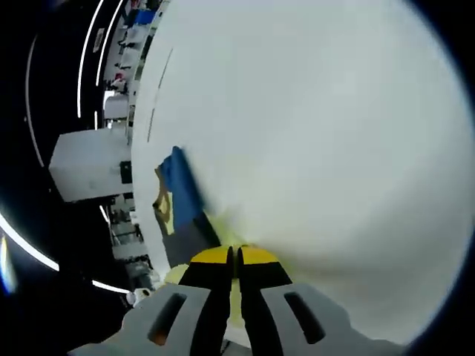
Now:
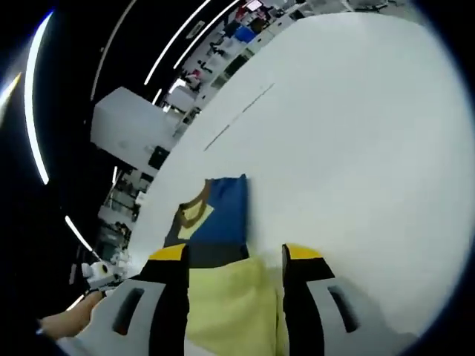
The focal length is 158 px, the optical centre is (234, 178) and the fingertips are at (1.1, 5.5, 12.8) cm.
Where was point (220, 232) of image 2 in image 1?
[185, 212]
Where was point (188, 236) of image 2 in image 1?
[172, 229]
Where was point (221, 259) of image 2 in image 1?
[197, 235]
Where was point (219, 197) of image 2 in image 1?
[170, 180]
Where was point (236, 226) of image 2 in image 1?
[192, 200]
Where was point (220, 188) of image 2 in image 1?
[166, 171]
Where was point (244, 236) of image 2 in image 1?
[201, 207]
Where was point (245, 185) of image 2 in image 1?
[182, 157]
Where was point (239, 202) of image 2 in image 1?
[184, 175]
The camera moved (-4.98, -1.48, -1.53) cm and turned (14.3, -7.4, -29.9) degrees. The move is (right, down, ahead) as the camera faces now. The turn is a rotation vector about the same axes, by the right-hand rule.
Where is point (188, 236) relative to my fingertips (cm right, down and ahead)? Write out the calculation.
Match in image 1: (172, 229)
Lens distortion: too large to triangulate
Depth by eye ≈ 29.5 cm
Right of the camera ≈ -9.5 cm
Down from the camera ≈ 12.0 cm
From the fingertips = (right, down, depth) − fingertips = (-9.5, 12.0, 29.5) − (1.1, 5.5, 12.8) = (-10.6, 6.5, 16.7) cm
Would the fingertips close on that exact spot? no
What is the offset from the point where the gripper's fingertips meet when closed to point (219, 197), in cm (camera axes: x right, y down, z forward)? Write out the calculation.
Match in image 1: (170, 180)
Lens distortion: too large to triangulate
Depth by eye ≈ 26.1 cm
Right of the camera ≈ -2.6 cm
Down from the camera ≈ 3.3 cm
From the fingertips = (right, down, depth) − fingertips = (-2.6, 3.3, 26.1) − (1.1, 5.5, 12.8) = (-3.7, -2.2, 13.3) cm
Would the fingertips close on that exact spot? no
